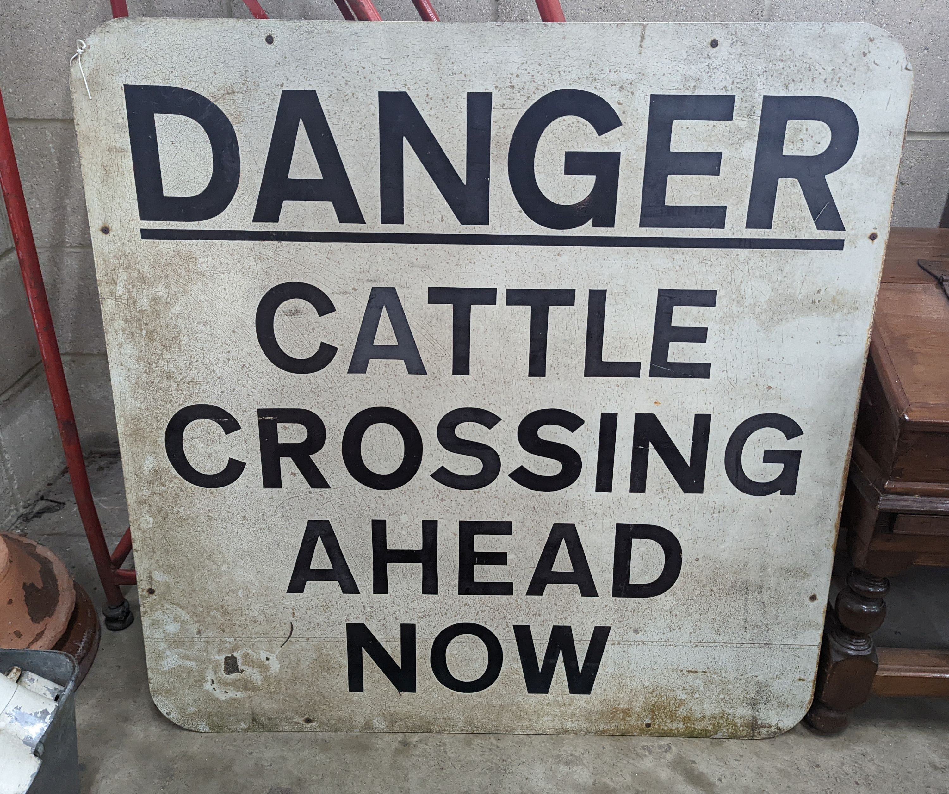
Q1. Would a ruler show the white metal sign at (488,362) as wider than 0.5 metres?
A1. yes

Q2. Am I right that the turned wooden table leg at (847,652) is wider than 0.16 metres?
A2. no

